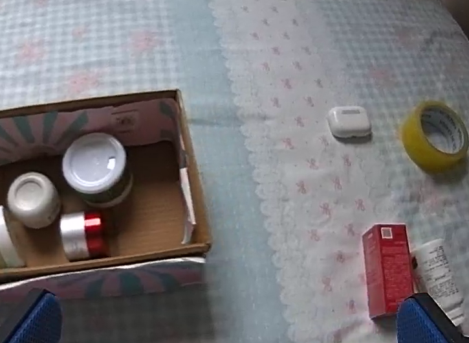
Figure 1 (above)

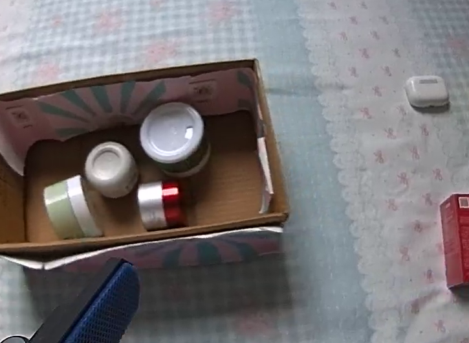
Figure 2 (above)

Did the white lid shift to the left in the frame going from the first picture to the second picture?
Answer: No.
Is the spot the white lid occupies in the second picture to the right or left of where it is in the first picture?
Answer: Right.
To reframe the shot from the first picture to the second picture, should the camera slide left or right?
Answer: Left.
